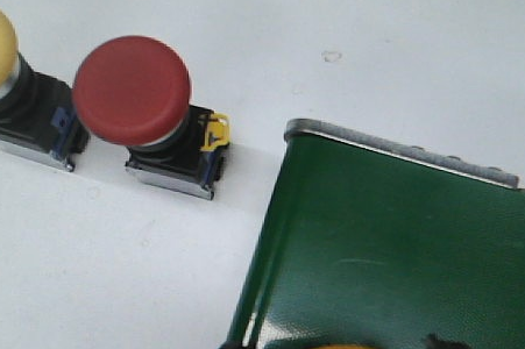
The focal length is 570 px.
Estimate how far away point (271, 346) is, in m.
0.180
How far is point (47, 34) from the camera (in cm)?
27.0
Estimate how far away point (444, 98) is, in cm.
27.5
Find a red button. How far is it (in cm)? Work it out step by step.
Pixel: (132, 84)
Edge pixels: (73, 91), (190, 91)
Size in the image = 190 − 73 = 117 px
Physical size ≈ 3.7 cm
Distance from the camera = focal length × physical size ÷ size in the image = 570 × 3.7 ÷ 117 = 18.0 cm
